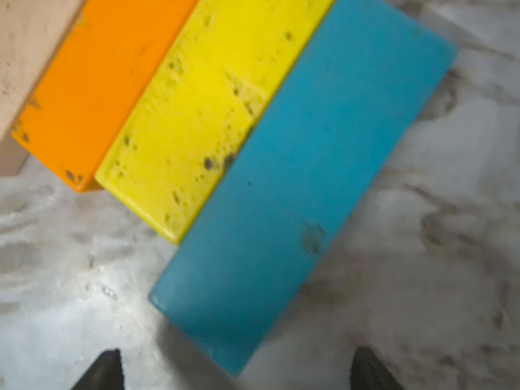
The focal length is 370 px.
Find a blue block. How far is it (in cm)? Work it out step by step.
Pixel: (373, 64)
Edge pixels: (191, 339), (404, 16)
Apparent size = sqrt((404 - 191)^2 + (339 - 16)^2) = 387 px
Physical size ≈ 8.8 cm
Distance from the camera = focal length * physical size / apparent size = 370 * 8.8 / 387 = 8.4 cm
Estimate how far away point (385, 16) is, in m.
0.09
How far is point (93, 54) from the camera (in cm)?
10.2
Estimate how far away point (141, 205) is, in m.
0.10
